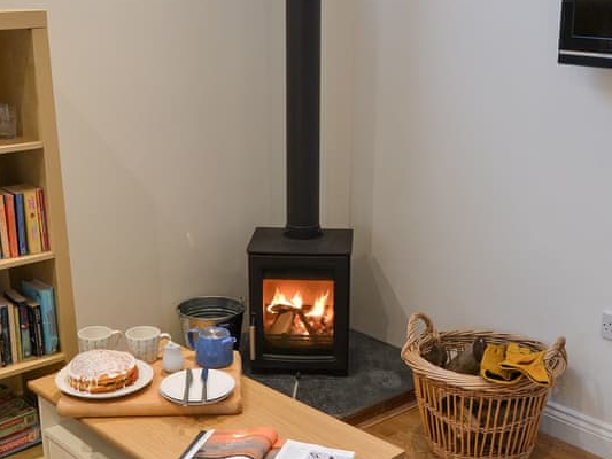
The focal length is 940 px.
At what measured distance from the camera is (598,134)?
303cm

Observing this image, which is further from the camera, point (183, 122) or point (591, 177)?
point (183, 122)

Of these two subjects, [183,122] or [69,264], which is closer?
[69,264]

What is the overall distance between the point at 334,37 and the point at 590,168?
1.24 metres

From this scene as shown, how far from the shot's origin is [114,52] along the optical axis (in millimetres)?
3369

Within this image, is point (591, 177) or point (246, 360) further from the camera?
point (246, 360)

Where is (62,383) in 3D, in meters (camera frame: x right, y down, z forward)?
(-0.68, 0.43, 2.62)

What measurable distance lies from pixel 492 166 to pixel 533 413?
89cm

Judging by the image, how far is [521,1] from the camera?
315 cm

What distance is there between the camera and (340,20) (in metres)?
3.79

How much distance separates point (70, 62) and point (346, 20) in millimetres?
1126

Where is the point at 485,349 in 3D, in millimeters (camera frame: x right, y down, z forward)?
(613, 410, 3203)

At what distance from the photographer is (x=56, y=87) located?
10.7 ft

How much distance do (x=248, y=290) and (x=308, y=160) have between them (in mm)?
667

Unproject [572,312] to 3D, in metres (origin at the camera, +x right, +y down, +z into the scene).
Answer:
(0.91, 0.28, 3.20)

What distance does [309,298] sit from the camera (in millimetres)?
3500

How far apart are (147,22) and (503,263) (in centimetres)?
156

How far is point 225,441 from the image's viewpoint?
233cm

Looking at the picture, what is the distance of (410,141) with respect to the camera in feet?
11.9

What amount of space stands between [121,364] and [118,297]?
992mm

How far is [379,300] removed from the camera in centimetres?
392
